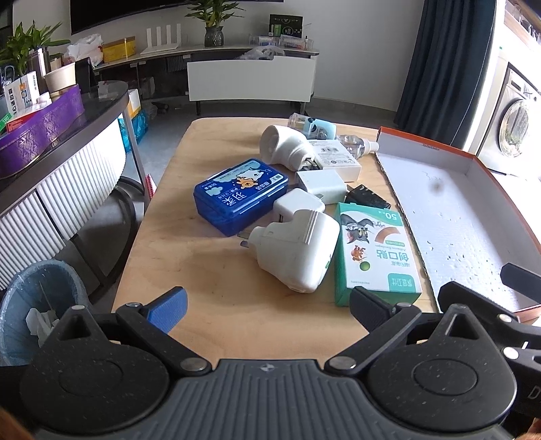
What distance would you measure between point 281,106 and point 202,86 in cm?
58.9

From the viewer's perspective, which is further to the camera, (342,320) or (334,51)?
(334,51)

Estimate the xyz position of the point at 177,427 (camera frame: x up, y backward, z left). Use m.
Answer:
(-0.039, -0.037, 0.018)

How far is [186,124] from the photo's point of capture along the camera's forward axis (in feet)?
4.109

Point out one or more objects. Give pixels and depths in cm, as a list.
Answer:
- black charger (366, 198): 25.7 cm
- desk (210, 288): 19.6 cm
- green box (373, 252): 19.0 cm

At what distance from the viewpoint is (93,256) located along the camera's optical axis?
62.8 centimetres

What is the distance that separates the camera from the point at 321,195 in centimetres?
25.7

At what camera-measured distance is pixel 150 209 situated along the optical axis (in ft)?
0.847

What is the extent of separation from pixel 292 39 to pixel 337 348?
56.64 inches

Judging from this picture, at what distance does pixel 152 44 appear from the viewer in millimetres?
1083

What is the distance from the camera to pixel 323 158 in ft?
0.995

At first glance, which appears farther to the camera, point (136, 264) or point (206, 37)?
point (206, 37)

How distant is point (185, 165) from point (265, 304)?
226 millimetres

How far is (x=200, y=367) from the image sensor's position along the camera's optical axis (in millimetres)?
58

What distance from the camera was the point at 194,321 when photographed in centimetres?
17.5

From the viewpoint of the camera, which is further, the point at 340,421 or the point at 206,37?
the point at 206,37

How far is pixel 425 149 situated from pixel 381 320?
389 millimetres

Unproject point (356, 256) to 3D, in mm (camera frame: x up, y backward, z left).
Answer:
(-20, -187, -67)
